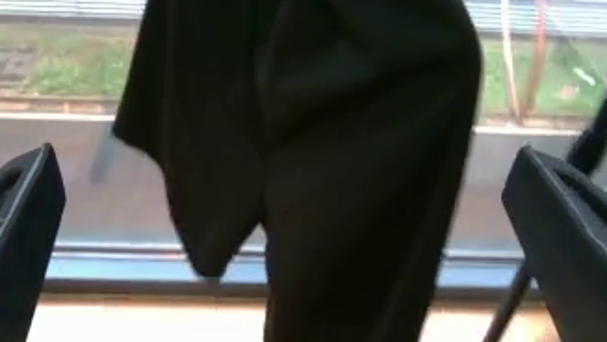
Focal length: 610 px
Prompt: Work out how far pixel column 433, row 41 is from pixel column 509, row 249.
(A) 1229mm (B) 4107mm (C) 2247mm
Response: (A) 1229mm

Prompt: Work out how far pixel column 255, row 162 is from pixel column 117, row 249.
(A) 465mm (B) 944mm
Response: (B) 944mm

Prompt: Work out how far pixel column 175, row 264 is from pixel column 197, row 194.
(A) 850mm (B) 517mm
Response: (A) 850mm

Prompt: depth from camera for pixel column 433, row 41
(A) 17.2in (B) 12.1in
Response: (A) 17.2in

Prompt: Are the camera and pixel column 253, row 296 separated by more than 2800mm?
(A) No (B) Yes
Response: (A) No

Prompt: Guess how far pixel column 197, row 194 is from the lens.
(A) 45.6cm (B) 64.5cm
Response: (B) 64.5cm

